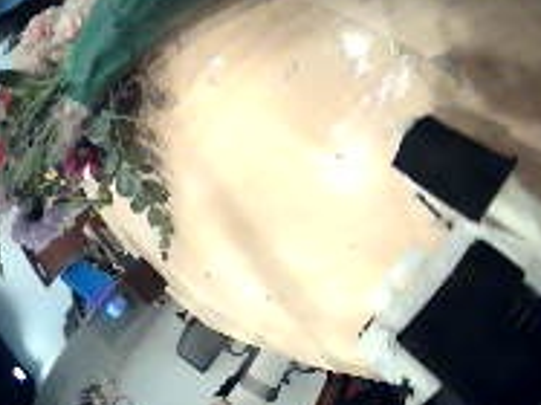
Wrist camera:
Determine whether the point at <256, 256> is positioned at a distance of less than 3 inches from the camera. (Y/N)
N

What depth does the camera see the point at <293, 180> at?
4.1 inches

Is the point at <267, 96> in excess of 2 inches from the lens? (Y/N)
Y

